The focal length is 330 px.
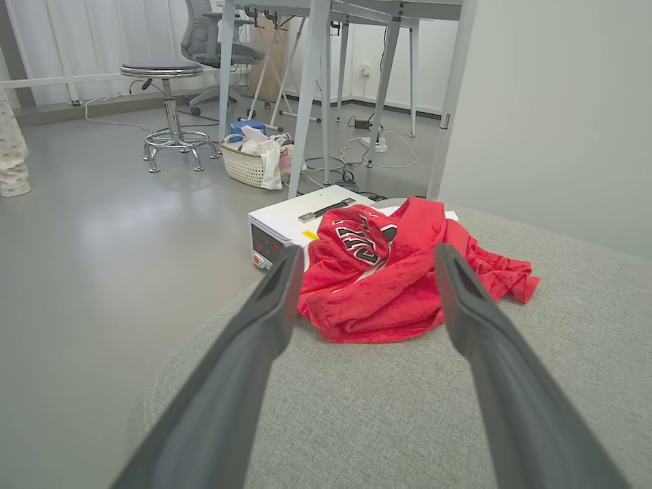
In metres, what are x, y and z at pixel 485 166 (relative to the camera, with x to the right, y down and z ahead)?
(0.361, -0.178, 0.717)

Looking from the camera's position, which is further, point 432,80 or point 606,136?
point 432,80

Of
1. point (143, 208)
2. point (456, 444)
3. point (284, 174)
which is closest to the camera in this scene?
point (456, 444)

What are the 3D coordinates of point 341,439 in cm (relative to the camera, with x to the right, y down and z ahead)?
(1.1, 13.5, 23.2)

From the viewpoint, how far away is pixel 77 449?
1.922 ft

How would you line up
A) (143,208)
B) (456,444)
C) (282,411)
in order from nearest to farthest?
(456,444)
(282,411)
(143,208)

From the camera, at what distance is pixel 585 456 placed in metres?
0.047

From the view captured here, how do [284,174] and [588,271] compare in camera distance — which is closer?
[588,271]

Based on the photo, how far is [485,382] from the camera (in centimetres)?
6.8

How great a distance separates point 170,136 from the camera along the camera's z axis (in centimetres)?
164.2

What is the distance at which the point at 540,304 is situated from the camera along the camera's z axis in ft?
1.048

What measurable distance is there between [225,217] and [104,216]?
1.465ft

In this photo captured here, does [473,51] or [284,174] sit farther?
[284,174]

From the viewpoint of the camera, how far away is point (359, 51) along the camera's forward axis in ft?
9.534

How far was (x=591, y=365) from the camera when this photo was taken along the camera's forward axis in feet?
0.842

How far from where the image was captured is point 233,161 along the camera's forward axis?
4.872ft

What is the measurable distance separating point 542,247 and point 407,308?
0.252 metres

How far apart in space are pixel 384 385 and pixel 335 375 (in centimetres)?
3.9

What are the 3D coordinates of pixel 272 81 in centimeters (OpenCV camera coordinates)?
(-41.6, -128.7, 260.1)

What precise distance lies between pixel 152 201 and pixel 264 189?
446 mm

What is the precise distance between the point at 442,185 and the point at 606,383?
0.625 m

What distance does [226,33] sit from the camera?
1.502 metres

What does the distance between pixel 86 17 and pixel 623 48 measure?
298.6 centimetres
